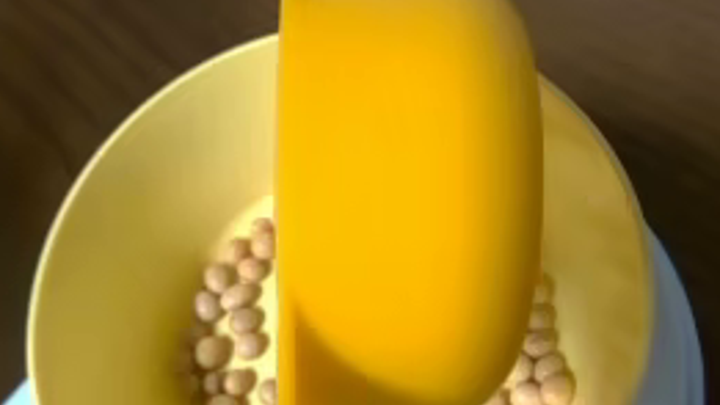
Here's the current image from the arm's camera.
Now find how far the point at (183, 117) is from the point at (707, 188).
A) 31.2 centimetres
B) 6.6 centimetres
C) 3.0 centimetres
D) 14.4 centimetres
D)
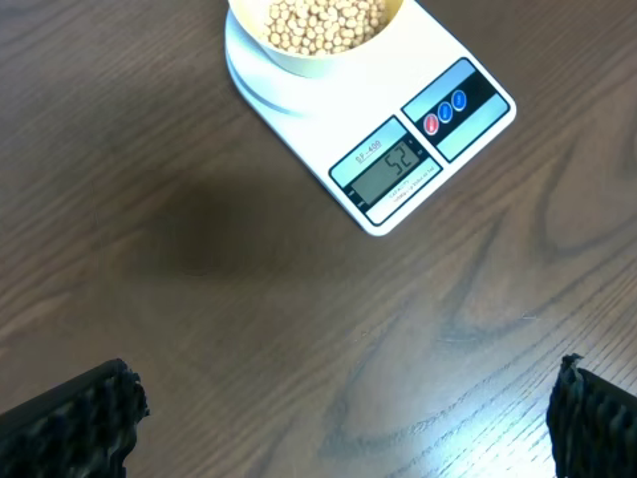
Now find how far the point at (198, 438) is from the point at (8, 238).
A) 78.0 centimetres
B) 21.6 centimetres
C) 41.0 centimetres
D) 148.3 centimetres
B)
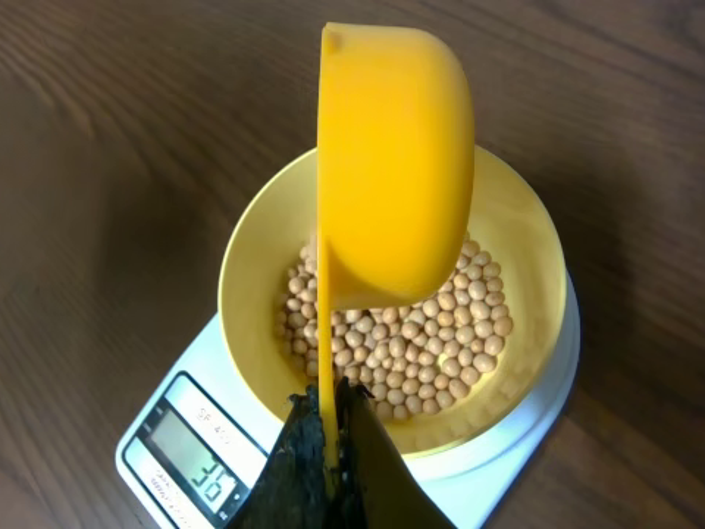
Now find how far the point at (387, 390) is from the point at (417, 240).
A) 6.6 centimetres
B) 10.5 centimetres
B)
